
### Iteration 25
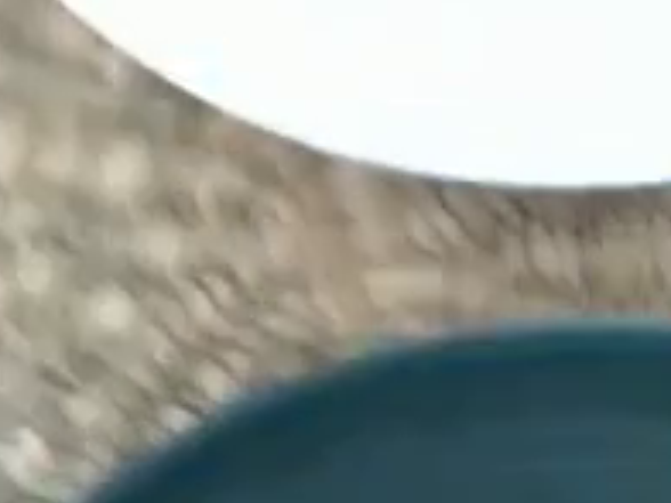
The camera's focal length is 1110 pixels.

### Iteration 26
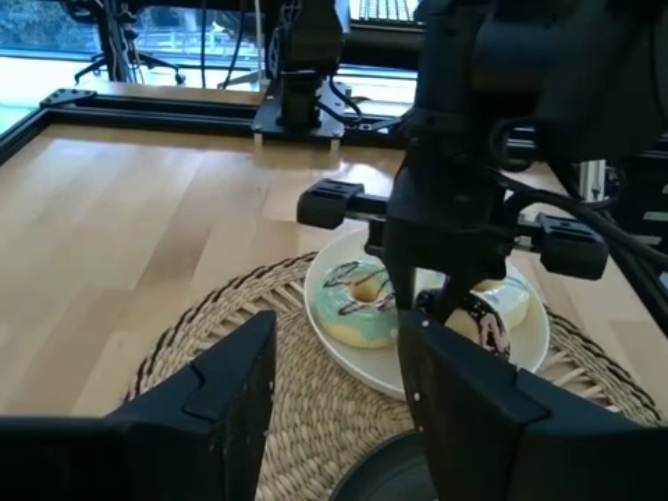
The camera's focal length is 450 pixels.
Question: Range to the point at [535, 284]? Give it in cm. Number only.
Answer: 44.7

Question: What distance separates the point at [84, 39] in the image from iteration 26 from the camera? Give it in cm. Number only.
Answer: 290.6

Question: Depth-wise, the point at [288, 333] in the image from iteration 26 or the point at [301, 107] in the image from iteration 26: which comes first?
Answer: point at [288, 333] in the image from iteration 26

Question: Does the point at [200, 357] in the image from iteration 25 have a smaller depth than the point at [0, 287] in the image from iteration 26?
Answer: yes

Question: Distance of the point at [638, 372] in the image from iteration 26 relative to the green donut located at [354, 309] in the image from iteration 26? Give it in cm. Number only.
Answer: 23.5

